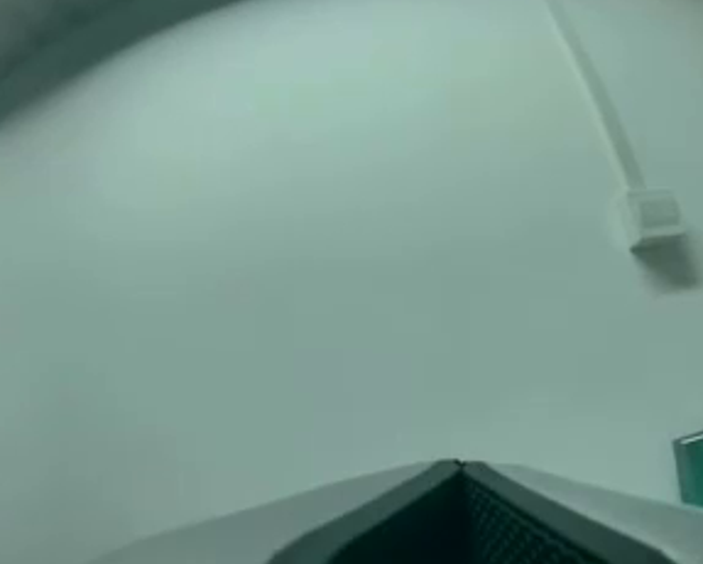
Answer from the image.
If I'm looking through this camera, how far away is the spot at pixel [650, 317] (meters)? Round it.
Depth: 0.41 meters.

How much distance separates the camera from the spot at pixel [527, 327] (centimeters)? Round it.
Somewhere near 47 centimeters.

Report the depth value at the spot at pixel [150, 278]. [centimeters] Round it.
Looks like 68 centimeters.

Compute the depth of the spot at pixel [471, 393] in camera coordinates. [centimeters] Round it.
It's 47 centimeters away.

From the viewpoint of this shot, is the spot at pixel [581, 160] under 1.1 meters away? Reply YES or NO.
YES

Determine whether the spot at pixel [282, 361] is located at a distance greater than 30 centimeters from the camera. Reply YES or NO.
YES

